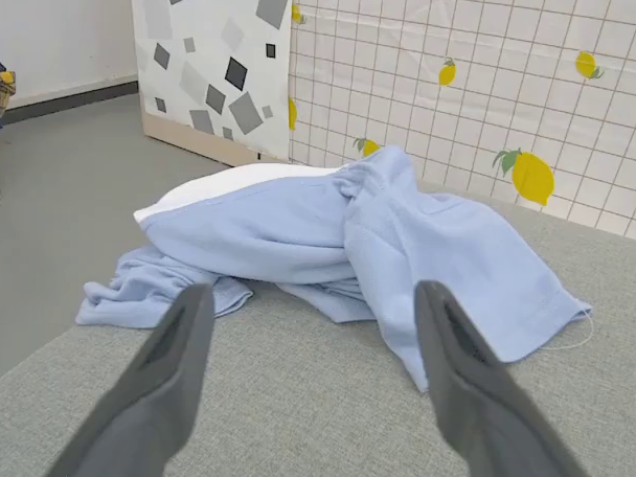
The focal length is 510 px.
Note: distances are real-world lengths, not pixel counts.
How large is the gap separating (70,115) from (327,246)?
1.741m

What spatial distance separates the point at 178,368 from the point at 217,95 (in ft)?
4.373

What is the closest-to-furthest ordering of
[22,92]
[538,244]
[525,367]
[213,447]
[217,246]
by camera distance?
1. [213,447]
2. [525,367]
3. [217,246]
4. [538,244]
5. [22,92]

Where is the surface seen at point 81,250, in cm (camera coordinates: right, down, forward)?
(-49.8, 2.4, 104.2)

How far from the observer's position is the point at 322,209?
1.095 ft

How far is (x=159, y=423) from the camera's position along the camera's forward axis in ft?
0.257

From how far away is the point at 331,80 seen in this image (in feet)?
3.742

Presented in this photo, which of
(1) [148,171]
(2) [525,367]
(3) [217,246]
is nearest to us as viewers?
(2) [525,367]

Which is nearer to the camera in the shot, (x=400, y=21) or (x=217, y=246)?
(x=217, y=246)

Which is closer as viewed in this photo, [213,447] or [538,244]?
[213,447]

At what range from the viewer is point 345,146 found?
1.188 m

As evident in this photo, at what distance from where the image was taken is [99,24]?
1.757 m

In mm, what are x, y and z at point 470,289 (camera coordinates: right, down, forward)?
(96, 32, 328)

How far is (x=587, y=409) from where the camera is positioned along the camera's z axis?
0.910ft

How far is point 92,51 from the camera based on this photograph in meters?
1.775

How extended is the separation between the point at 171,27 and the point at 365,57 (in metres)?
0.568

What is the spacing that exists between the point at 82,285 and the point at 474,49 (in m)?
0.850

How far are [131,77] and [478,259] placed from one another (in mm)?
1901

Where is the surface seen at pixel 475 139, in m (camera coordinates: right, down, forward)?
(0.306, -0.194, 1.021)

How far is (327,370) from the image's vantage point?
29.4cm

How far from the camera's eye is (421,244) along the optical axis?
1.013 ft

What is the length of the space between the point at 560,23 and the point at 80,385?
904 mm

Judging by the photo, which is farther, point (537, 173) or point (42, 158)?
point (42, 158)
